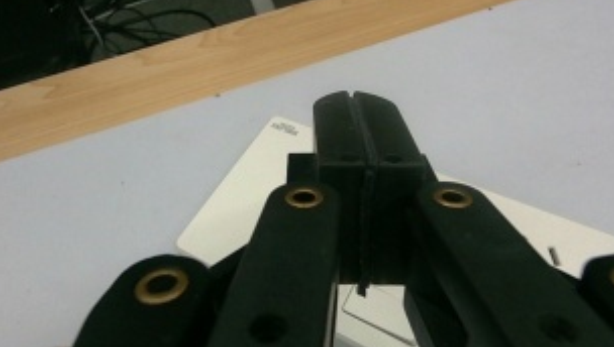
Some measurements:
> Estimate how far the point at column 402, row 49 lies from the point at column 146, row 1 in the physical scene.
62.9 in.
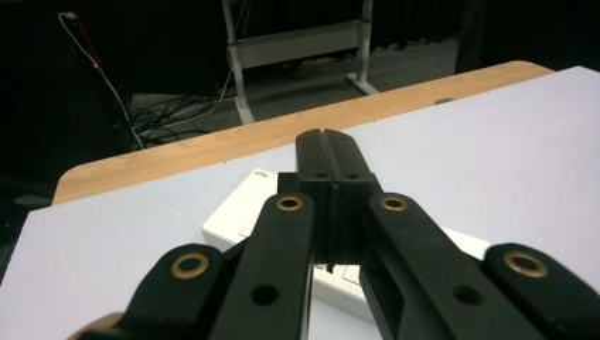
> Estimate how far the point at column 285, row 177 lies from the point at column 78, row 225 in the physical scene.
11.5 in.
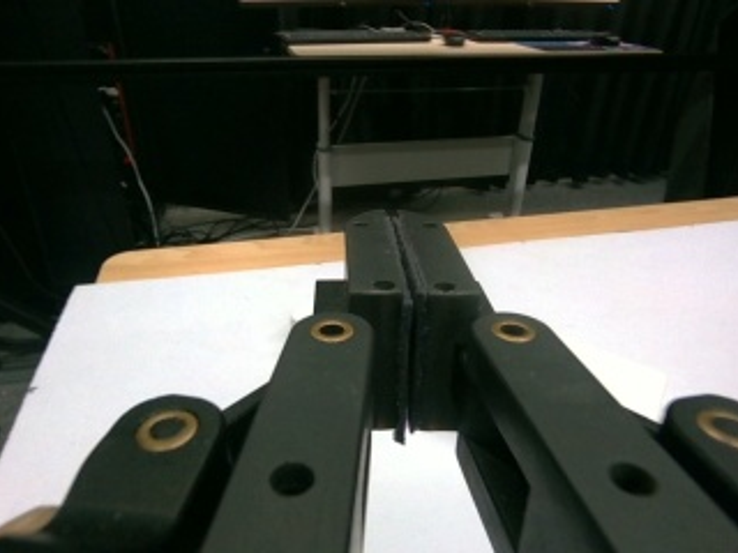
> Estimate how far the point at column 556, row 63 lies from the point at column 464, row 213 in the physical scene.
41.2 in.
